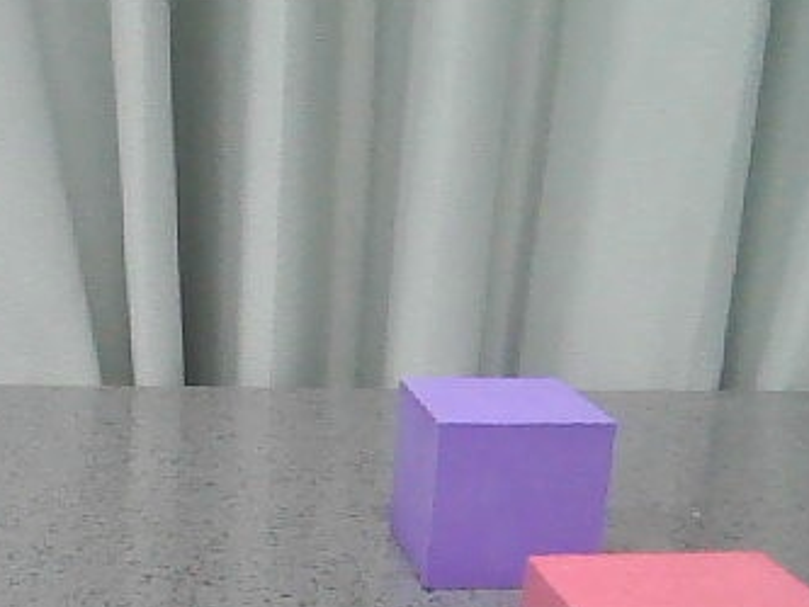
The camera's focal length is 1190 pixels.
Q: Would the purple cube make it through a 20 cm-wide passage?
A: Yes
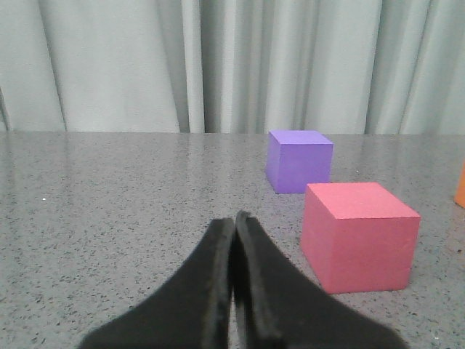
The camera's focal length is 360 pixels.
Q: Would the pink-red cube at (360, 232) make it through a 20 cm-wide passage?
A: Yes
